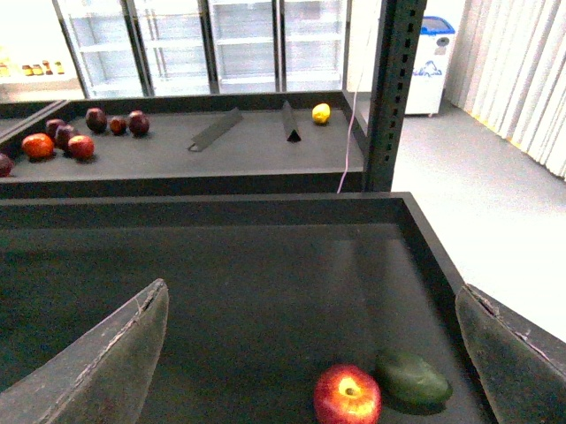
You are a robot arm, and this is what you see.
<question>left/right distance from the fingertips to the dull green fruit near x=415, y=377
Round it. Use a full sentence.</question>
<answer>Seen from the wrist camera, the dull green fruit near x=415, y=377 is offset from the fingertips by 0.16 metres right.</answer>
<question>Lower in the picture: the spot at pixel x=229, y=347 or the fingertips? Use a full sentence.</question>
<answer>In the picture, the spot at pixel x=229, y=347 appears lower than the fingertips.</answer>
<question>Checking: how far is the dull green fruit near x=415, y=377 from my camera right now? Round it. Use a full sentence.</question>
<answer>The camera sees the dull green fruit near x=415, y=377 at a depth of 0.44 metres.</answer>
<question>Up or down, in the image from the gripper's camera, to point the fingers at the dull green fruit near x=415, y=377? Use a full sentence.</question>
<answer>In image space, the end effector points at the dull green fruit near x=415, y=377 after moving down.</answer>
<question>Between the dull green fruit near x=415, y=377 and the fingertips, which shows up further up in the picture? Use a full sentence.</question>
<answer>In the picture, the fingertips appear further up.</answer>
